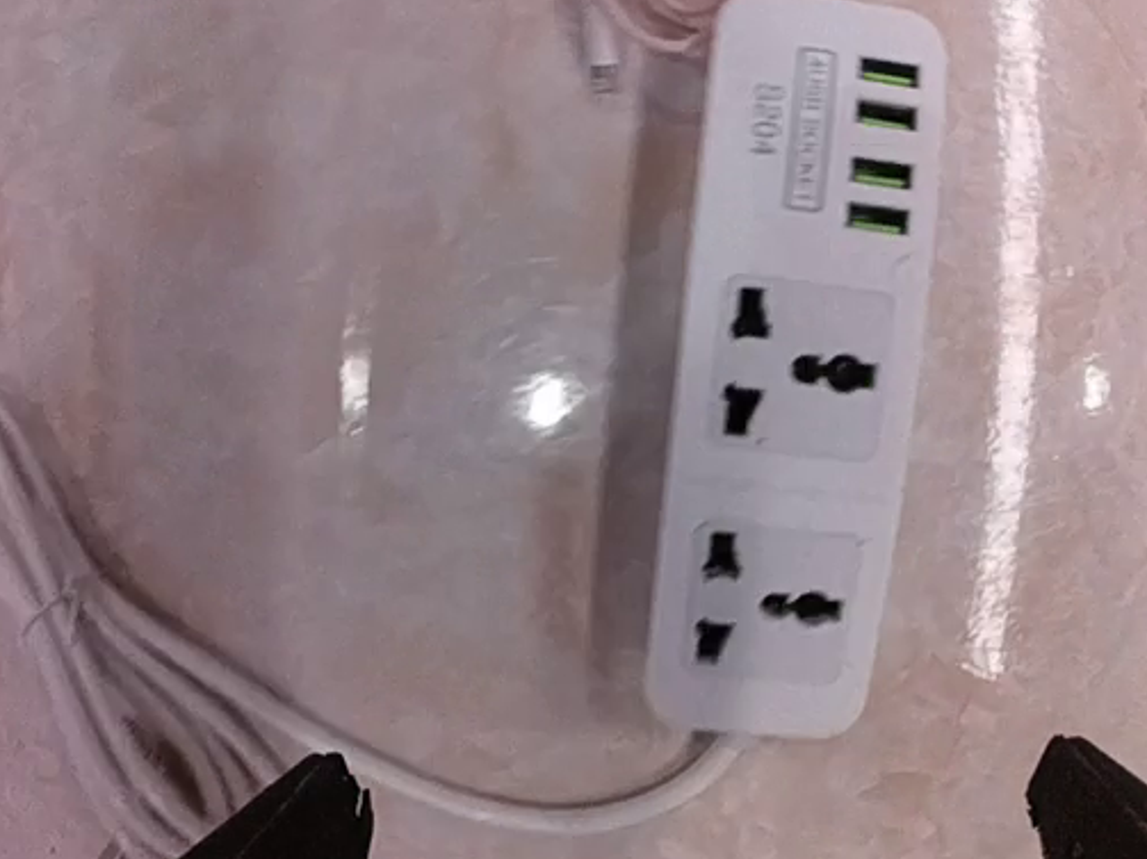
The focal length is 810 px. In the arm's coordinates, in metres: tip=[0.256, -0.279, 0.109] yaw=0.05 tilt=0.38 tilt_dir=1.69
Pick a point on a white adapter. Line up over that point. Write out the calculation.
White adapter: at (826, 87)
Going straight down, the gripper lands at: (700, 618)
Error right in the picture ≈ 0.029 m
Error up in the picture ≈ 0.110 m
Picture right, in the arm's axes = (cos(yaw), sin(yaw)) = (cos(0.05), sin(0.05)) = (0.999, 0.050)
Picture up, in the arm's axes = (-sin(yaw), cos(yaw)) = (-0.050, 0.999)
Move = error right × picture right + error up × picture up = 0.029 × (0.999, 0.050) + 0.110 × (-0.050, 0.999) = (0.023, 0.111) m
Goal = tip + move = (0.256, -0.279) + (0.023, 0.111) = (0.279, -0.168) m
Length of the move = √(0.023² + 0.111²) = 0.113 m
Lined up to begin with (within 0.02 m)? 0.113 ≥ 0.02, so no
